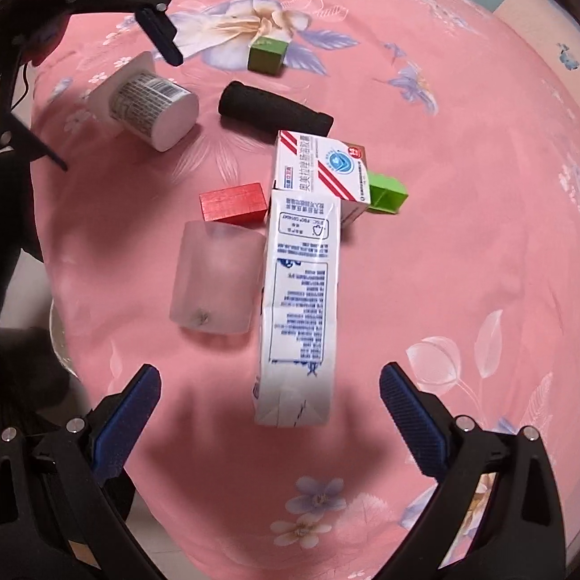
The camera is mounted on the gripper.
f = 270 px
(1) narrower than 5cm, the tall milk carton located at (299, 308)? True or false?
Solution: True
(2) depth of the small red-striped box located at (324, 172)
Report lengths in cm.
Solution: 14.0cm
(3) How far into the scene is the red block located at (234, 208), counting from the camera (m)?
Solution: 0.159m
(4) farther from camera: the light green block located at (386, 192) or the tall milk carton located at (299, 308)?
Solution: The light green block
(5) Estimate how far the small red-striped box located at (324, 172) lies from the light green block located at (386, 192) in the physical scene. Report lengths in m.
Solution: 0.062m
